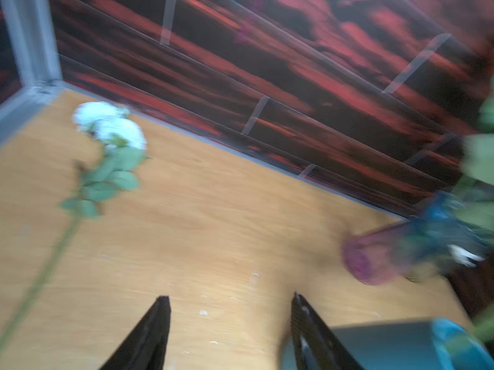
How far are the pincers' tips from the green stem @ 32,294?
approximately 28.1cm

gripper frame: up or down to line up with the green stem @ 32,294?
down

